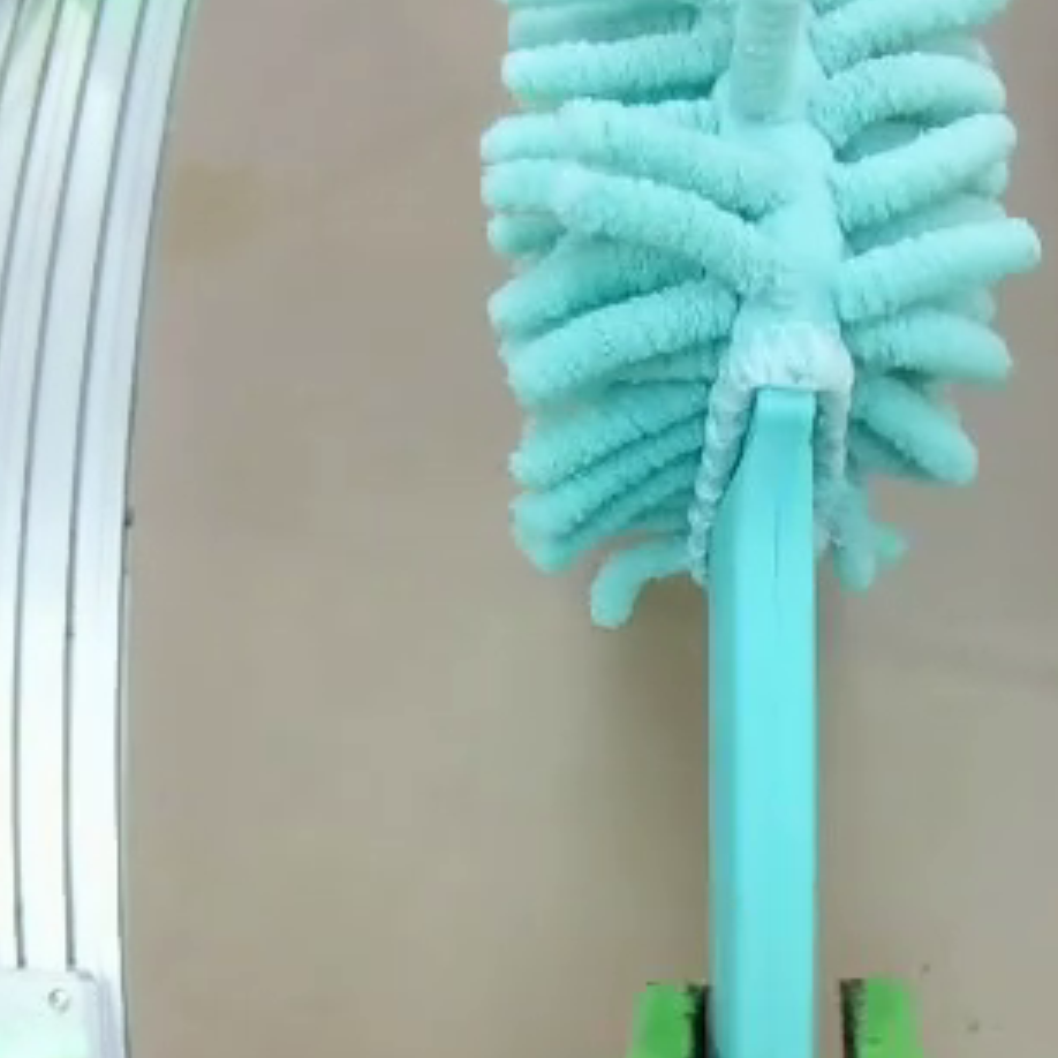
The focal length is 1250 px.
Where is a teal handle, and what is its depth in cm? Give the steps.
Pixel: (765, 523)
Edges: (713, 928), (814, 928)
Span in the image = 814 - 713 = 101 px
Real span ~ 1.0 cm
Depth = focal length * real span / span in the image = 1250 * 1.0 / 101 = 12.4 cm
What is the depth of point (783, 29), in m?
0.120
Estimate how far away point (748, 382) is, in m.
0.122
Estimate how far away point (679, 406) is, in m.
0.135
